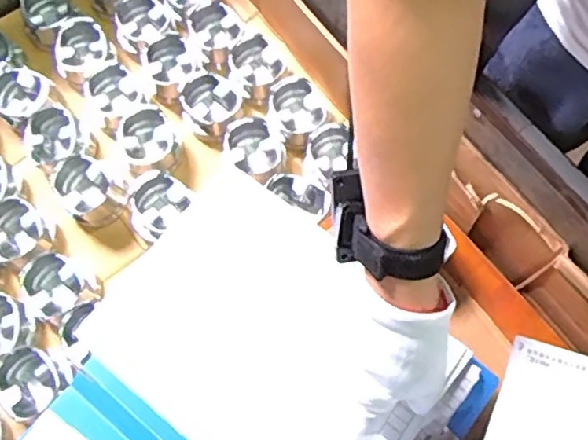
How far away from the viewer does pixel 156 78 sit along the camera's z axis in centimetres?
74.3

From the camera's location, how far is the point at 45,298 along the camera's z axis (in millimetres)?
660

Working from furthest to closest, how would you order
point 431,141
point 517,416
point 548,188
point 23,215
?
point 23,215 → point 548,188 → point 517,416 → point 431,141

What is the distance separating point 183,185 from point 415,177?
381mm

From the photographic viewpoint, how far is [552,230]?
53.7 cm

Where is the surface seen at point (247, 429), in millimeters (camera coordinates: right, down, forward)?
(-45, 204, 592)

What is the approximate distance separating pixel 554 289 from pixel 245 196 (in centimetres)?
33.7

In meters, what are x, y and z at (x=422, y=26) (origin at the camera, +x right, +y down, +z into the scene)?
(0.068, -0.103, 0.322)

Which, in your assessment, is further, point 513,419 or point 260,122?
point 260,122

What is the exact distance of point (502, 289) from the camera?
632 millimetres

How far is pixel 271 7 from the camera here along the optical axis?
2.495ft

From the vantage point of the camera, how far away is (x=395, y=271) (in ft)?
1.300

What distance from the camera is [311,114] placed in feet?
2.407

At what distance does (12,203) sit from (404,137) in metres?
0.517

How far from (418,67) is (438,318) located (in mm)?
173

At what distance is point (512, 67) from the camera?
1.600ft

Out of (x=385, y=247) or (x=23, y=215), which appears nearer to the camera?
(x=385, y=247)

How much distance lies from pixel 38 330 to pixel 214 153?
0.926 feet

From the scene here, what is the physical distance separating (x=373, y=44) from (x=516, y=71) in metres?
0.211

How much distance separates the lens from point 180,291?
66.3cm

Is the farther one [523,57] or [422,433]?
[422,433]

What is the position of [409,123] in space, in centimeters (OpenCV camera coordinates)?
(6.6, -5.5, 34.7)

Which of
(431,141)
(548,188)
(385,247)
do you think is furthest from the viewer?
(548,188)
